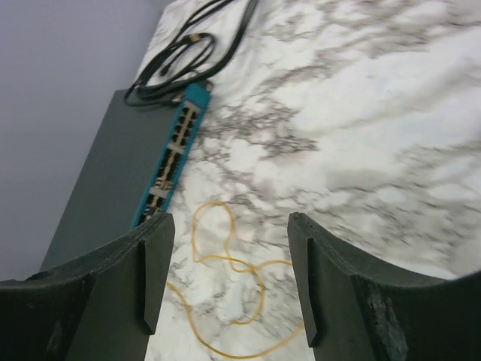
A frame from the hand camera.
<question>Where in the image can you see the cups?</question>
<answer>Not in frame</answer>
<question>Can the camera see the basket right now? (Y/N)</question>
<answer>N</answer>
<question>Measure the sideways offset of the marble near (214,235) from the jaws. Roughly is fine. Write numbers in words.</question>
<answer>Left by one inch</answer>
